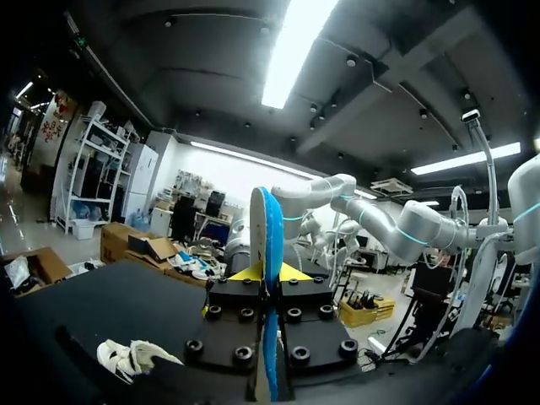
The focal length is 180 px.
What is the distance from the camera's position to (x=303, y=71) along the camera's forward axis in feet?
7.486

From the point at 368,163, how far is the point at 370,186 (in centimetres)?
75.0

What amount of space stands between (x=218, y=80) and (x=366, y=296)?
434.2cm

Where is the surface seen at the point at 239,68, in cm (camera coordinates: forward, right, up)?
(245.0, -56.0, 222.6)

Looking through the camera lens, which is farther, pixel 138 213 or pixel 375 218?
pixel 138 213

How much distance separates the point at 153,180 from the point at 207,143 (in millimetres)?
1765

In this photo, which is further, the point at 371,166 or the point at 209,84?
the point at 371,166

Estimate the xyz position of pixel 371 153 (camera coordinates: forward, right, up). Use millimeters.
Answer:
(4199, 2708, 1193)

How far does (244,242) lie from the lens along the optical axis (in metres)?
0.387

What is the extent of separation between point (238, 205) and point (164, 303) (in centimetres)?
441.4

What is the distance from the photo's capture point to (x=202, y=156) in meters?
4.781

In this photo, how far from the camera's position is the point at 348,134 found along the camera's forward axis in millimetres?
3752

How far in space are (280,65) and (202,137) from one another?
138.48 inches

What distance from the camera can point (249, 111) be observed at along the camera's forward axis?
378.8cm

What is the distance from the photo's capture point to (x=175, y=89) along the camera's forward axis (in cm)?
311.2

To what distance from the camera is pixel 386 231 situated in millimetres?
465

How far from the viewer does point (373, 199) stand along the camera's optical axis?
18.305 feet

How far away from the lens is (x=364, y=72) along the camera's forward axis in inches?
70.98

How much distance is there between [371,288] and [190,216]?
4.275m

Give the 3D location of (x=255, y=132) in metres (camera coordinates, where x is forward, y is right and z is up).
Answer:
(4.548, -0.442, 1.743)

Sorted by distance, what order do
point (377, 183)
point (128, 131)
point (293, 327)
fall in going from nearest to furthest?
point (293, 327) < point (128, 131) < point (377, 183)

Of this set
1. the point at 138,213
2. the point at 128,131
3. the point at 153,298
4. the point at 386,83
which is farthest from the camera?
the point at 138,213

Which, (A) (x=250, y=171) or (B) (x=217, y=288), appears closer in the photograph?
(B) (x=217, y=288)
